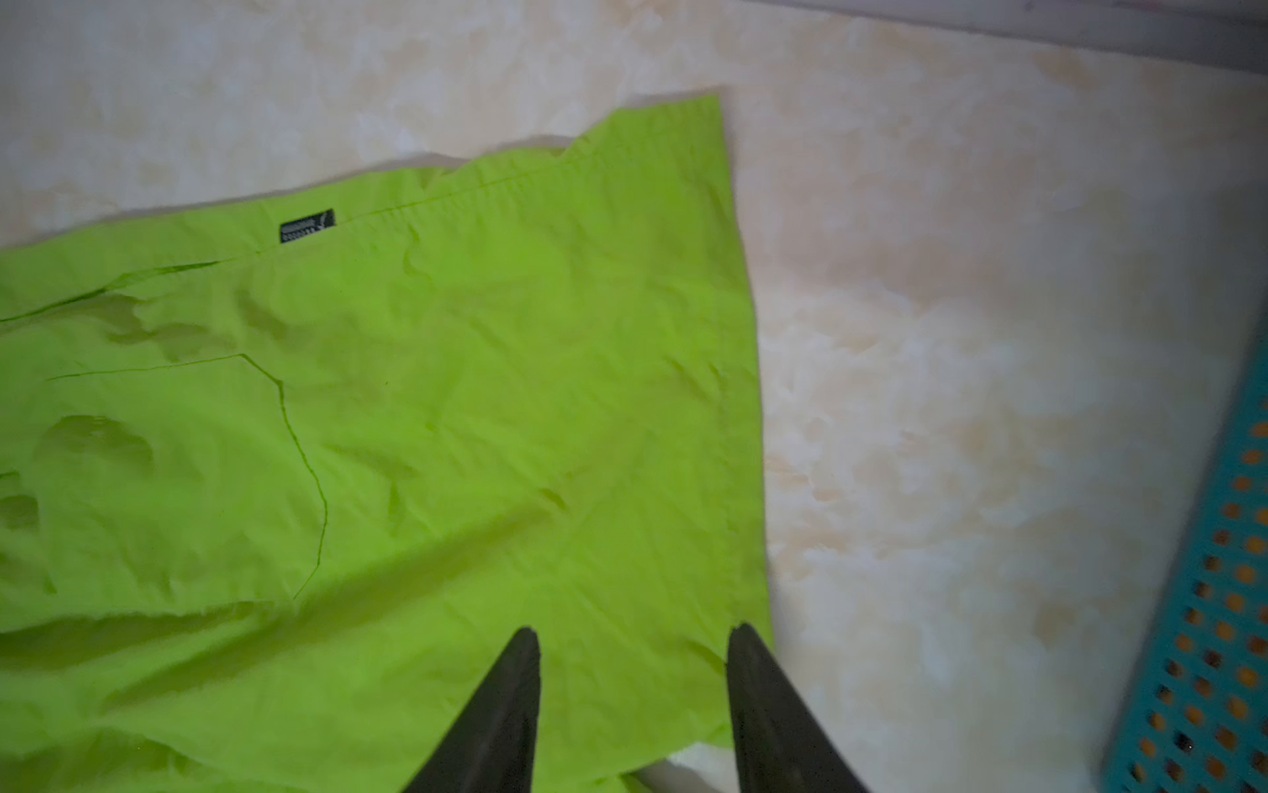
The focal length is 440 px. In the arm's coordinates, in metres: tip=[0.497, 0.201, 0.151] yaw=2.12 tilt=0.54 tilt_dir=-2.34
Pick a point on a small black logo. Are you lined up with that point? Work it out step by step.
Small black logo: pixel (319, 221)
Spot straight below the gripper: (661, 522)
Error right in the image ≈ -0.184 m
Error up in the image ≈ 0.148 m
Image right, in the arm's axes = (cos(yaw), sin(yaw)) = (cos(2.12), sin(2.12)) = (-0.522, 0.853)
Image up, in the arm's axes = (-sin(yaw), cos(yaw)) = (-0.853, -0.522)
Move = error right · image right + error up · image up = -0.184 · (-0.522, 0.853) + 0.148 · (-0.853, -0.522) = (-0.030, -0.234) m
New position = tip + move = (0.497, 0.201) + (-0.030, -0.234) = (0.467, -0.033) m
Distance to move = √((-0.030)² + (-0.234)²) = 0.236 m
Lined up (within 0.02 m)? 0.236 ≥ 0.02, so no
